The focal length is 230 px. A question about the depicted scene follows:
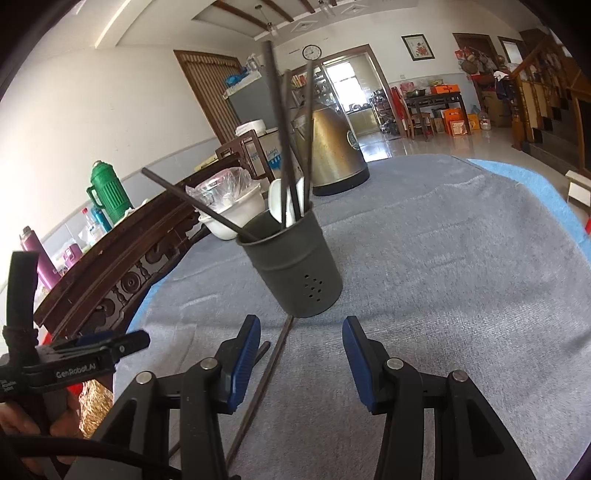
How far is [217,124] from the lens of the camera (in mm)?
2078

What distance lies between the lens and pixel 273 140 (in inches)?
76.83

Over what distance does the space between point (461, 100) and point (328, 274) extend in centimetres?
383.8

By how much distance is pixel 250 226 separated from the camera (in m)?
0.216

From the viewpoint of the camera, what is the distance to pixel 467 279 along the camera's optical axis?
171 millimetres

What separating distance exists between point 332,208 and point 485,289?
310mm

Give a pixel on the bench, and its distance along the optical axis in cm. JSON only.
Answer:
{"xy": [462, 259], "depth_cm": 19.2}

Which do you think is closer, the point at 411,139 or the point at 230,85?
the point at 230,85

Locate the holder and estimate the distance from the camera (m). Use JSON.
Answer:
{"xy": [296, 266], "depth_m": 0.187}

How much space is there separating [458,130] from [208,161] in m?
3.462

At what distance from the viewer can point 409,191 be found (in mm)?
355

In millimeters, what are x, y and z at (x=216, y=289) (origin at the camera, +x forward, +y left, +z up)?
(352, 133, -48)

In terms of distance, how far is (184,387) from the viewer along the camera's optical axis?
0.062 meters

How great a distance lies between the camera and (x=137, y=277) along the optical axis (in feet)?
1.528

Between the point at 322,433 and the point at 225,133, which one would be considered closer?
the point at 322,433

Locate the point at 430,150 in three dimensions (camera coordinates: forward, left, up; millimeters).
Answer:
(2233, -1630, 1353)

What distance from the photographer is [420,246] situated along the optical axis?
23.7cm

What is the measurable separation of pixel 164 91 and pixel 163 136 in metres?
0.559

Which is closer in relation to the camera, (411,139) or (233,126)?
(233,126)
